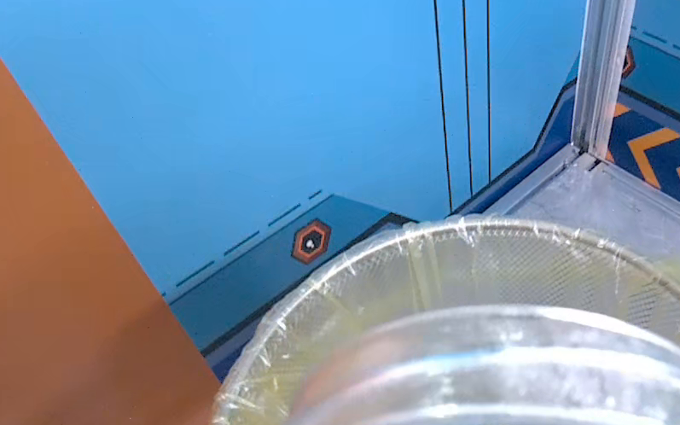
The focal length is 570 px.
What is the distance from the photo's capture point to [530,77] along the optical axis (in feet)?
2.286

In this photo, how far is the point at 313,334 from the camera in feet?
1.057

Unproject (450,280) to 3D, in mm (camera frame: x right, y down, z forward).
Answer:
(67, 38, 345)

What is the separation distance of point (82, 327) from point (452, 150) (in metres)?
0.387

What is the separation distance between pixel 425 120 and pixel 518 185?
0.752 feet

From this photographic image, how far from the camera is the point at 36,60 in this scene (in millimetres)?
400

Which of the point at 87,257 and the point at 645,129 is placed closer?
the point at 87,257

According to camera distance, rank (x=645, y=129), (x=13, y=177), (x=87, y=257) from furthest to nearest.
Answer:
(x=645, y=129) → (x=87, y=257) → (x=13, y=177)

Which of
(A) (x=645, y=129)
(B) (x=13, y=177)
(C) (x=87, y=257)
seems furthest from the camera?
(A) (x=645, y=129)

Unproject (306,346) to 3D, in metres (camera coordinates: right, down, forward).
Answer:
(-0.016, 0.068, 0.320)

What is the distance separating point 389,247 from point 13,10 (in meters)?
0.226

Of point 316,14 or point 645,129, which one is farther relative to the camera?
point 645,129

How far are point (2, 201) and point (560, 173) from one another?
1.959 ft

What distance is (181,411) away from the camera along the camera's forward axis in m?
0.584

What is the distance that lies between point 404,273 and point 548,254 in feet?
0.281

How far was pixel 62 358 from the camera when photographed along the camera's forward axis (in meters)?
0.487

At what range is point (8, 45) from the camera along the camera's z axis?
390 mm

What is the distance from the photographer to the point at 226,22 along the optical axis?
0.455 metres

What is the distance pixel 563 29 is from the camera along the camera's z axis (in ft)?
2.279

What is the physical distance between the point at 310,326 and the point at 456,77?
377 mm

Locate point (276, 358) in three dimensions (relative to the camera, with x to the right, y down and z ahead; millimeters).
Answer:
(-30, 71, 307)

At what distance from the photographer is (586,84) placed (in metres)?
0.767
